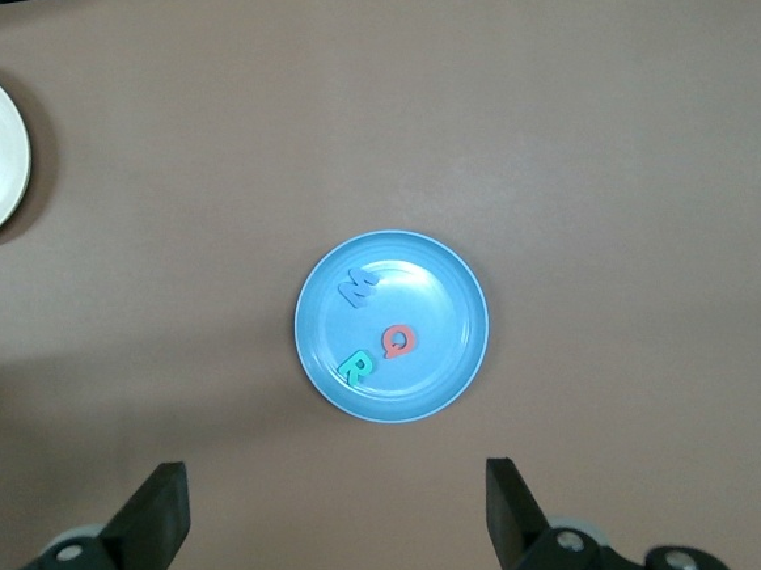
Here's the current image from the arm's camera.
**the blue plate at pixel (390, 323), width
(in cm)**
19.7

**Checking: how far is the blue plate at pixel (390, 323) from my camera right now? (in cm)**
53.6

